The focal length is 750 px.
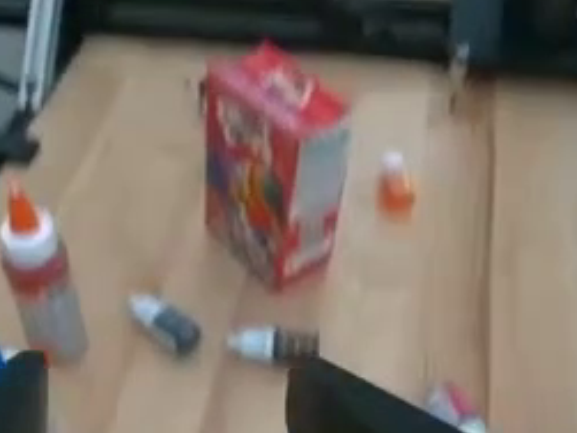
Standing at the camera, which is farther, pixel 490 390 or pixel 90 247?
pixel 90 247

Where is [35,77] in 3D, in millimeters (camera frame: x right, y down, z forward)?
(-203, -113, 580)

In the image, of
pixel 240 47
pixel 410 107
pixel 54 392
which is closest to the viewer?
pixel 54 392

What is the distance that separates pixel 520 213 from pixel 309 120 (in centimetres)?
19.1

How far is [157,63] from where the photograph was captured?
625 mm

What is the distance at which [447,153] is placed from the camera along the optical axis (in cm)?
55.2

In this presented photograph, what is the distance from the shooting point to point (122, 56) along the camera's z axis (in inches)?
24.81

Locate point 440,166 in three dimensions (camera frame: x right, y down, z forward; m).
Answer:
(0.097, -0.033, 0.541)

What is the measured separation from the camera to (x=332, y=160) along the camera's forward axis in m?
0.401

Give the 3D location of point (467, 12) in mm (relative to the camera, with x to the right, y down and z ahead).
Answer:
(131, -155, 627)

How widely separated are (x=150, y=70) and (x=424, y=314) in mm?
308

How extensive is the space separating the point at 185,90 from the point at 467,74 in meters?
0.215

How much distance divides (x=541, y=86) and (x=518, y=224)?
15.3 cm

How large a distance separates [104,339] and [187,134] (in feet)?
0.632

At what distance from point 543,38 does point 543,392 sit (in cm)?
29.6

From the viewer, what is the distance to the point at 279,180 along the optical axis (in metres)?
0.398

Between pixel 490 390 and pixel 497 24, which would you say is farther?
pixel 497 24

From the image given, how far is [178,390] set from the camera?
401mm

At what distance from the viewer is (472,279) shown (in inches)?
18.50

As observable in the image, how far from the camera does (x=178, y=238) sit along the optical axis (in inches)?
18.98

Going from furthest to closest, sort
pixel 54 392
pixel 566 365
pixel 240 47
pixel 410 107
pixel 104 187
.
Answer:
pixel 240 47 → pixel 410 107 → pixel 104 187 → pixel 566 365 → pixel 54 392

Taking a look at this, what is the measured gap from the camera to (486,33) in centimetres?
61.1
